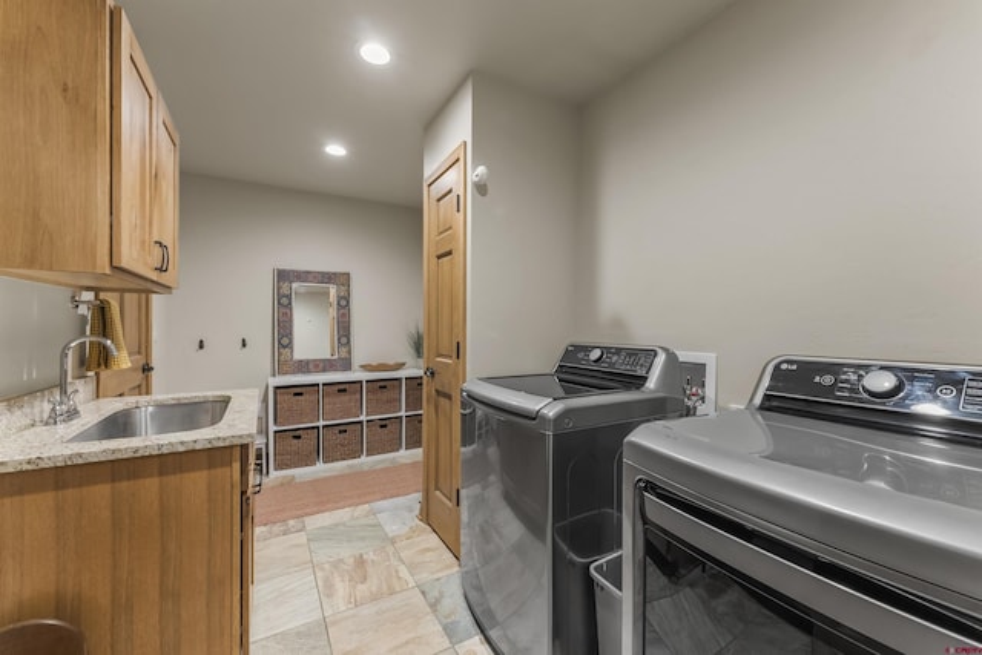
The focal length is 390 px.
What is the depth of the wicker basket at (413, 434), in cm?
381.1
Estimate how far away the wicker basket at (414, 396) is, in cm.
383.1
